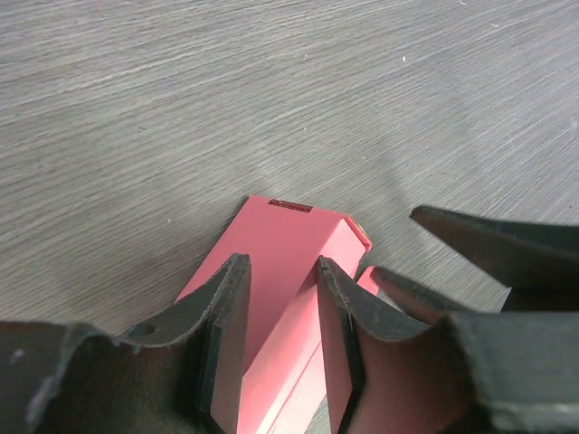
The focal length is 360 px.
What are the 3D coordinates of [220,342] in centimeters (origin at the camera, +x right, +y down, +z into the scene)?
(-1.7, 2.9, 8.4)

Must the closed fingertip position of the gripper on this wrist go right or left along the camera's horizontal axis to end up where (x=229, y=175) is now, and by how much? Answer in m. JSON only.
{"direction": "left", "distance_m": 0.033}

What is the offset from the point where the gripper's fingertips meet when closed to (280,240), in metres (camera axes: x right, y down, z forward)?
(-0.001, -0.008, 0.019)

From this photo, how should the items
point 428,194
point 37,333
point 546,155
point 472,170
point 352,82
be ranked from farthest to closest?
point 546,155
point 472,170
point 428,194
point 352,82
point 37,333

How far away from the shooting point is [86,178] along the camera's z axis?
0.18m

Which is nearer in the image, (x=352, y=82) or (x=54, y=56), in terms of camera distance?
(x=54, y=56)

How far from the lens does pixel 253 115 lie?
22.1 centimetres

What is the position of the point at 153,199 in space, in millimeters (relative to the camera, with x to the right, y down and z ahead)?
(-75, -11, 194)

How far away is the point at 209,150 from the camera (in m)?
0.21

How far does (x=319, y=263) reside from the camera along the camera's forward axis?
0.14m

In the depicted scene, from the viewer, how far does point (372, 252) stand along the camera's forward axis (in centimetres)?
27.1

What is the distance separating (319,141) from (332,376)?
6.84 inches

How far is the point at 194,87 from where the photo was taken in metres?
0.20

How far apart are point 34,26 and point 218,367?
0.18 m

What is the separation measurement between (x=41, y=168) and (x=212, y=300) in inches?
5.24

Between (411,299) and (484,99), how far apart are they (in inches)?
9.90

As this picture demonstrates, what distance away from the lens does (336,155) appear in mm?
252

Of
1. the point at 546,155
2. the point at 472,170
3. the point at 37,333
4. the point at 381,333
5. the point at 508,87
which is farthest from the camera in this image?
the point at 546,155

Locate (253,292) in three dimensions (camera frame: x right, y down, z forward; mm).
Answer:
(-16, 32, 156)

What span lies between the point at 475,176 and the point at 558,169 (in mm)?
155

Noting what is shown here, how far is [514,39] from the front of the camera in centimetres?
35.2

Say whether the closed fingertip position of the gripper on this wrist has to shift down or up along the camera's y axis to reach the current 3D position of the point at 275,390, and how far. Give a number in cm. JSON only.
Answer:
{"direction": "down", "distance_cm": 5.1}

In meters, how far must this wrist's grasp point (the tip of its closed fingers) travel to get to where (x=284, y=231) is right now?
0.03

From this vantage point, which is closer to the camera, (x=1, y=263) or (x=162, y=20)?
(x=1, y=263)

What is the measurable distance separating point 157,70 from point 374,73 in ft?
0.51

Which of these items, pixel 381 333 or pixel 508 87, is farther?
pixel 508 87

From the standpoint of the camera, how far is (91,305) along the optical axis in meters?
0.18
